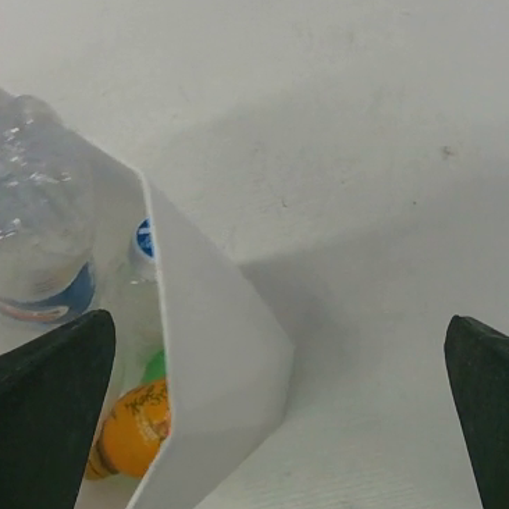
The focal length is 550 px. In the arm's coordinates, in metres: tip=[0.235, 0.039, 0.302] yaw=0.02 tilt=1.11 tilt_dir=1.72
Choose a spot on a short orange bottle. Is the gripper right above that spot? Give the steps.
Short orange bottle: pixel (134, 429)
Where the gripper would land: (381, 361)
Gap right in the picture ≈ -0.144 m
Gap up in the picture ≈ -0.045 m
Picture right, in the arm's axes = (cos(yaw), sin(yaw)) = (cos(0.02), sin(0.02)) = (1.000, 0.020)
Picture up, in the arm's axes = (-sin(yaw), cos(yaw)) = (-0.020, 1.000)
Move = gap right × picture right + gap up × picture up = -0.144 × (1.000, 0.020) + (-0.045) × (-0.020, 1.000) = (-0.143, -0.048) m
Target = tip + move = (0.235, 0.039) + (-0.143, -0.048) = (0.092, -0.009) m
Distance to move = √((-0.143)² + (-0.048)²) = 0.151 m
Lined up (within 0.02 m)? 0.151 ≥ 0.02, so no
